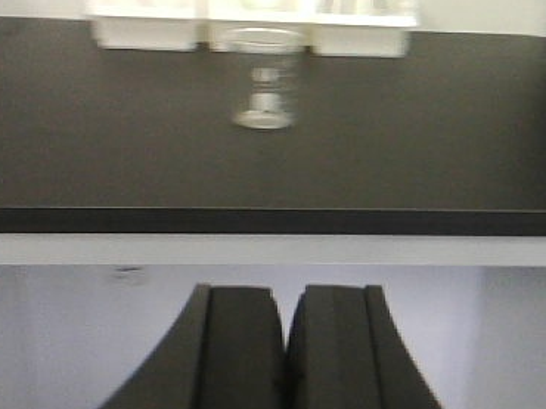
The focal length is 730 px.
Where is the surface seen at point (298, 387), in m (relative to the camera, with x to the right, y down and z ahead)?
(0.003, 0.024, 0.097)

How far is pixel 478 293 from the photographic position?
112.5 centimetres

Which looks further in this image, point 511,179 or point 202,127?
point 202,127

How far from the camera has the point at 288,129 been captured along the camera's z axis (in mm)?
788

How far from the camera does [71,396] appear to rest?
1.11 m

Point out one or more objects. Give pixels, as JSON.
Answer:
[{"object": "beaker", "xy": [266, 77]}]

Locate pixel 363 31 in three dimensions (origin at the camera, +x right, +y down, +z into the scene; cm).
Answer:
(13.7, -26.1, 108.3)

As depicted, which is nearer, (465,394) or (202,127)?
(202,127)

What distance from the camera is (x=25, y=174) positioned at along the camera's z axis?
647 millimetres

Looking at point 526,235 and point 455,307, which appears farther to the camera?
point 455,307

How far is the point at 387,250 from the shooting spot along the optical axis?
635 mm

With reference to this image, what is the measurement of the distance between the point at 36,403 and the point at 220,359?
1.10m

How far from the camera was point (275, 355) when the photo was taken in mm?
106

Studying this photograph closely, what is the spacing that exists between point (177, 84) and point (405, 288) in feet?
1.54

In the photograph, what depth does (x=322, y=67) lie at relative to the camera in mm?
1042

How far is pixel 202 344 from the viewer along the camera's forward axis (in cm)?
10.4

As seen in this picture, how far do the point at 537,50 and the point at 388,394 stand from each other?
48.17 inches

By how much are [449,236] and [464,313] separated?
0.55m
